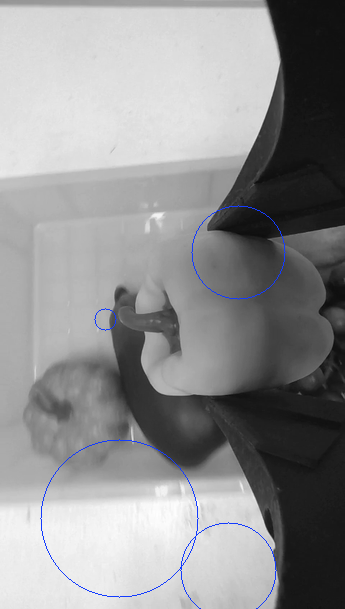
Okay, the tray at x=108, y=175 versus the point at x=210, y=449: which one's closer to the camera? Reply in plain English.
The tray at x=108, y=175 and the point at x=210, y=449 differ in depth, and the closer of them is the point at x=210, y=449.

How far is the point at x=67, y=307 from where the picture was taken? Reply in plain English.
The scene depth at the point at x=67, y=307 is 11.5 inches.

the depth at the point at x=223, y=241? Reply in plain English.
The distance between the camera and the point at x=223, y=241 comes out to 4.5 inches.

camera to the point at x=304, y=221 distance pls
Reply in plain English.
From where the picture was taken, the point at x=304, y=221 is about 4.3 inches away.

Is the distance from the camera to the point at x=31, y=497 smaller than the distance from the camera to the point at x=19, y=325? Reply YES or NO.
YES

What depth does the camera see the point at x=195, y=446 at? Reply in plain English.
As far as I can tell, the point at x=195, y=446 is 8.0 inches from the camera.

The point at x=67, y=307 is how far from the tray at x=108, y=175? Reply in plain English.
Measured in 3D, the distance from the tray at x=108, y=175 to the point at x=67, y=307 is 4.9 inches.

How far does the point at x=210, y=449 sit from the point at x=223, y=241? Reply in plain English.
The 3D distance between the point at x=223, y=241 and the point at x=210, y=449 comes to 6.0 inches.

